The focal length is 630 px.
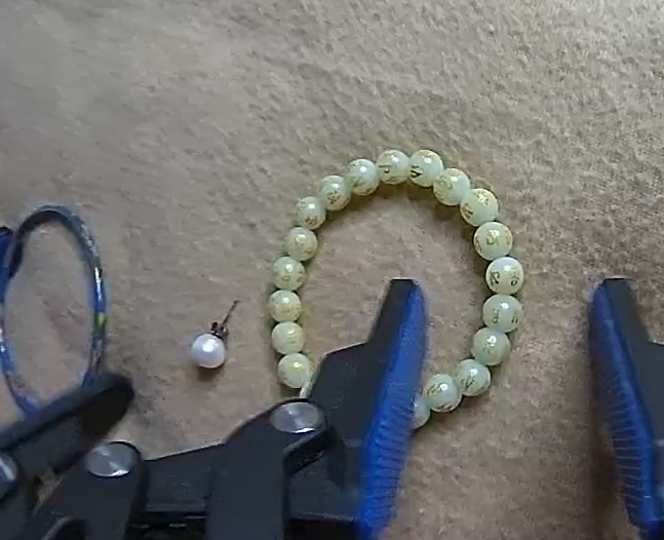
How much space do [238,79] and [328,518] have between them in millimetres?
120

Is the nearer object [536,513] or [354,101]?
[536,513]

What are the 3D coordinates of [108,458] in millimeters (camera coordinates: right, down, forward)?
(-33, 27, 84)

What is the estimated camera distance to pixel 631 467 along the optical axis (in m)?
0.077

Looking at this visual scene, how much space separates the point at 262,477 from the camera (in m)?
0.077

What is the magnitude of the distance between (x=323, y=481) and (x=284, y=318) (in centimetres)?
6.6

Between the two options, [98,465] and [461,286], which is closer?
[98,465]

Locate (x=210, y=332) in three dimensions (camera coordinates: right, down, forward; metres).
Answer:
(-0.030, 0.016, 0.156)

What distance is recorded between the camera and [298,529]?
7.6 centimetres

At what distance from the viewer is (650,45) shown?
112mm

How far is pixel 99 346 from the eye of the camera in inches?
6.95

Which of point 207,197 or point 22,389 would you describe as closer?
point 207,197

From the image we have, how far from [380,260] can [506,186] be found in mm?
31

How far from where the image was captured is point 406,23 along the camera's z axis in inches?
5.49

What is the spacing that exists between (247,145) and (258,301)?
0.039 meters

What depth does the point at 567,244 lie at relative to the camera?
0.117 metres

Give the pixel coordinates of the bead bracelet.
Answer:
[399, 274]

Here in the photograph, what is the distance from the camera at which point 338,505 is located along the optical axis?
0.250 feet
